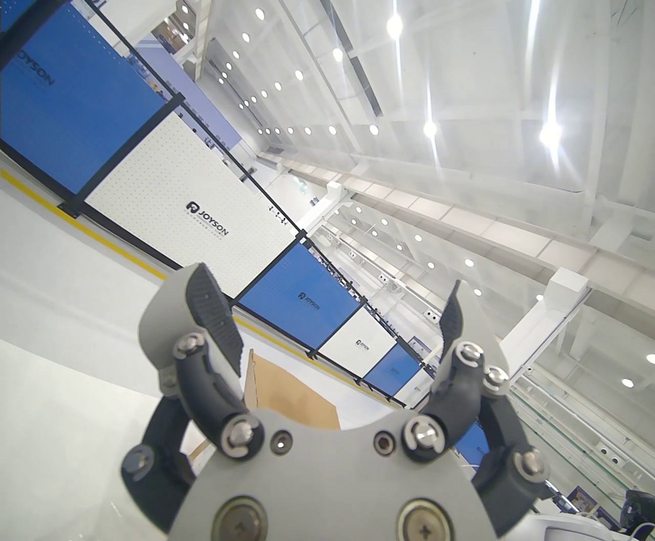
point [244, 53] z-depth:
11.44 metres
est. distance point [332, 141] to point [244, 53]:
6.10 metres
estimated depth of point [342, 333]:
3.77 metres
point [200, 16] depth estimate:
9.40 metres
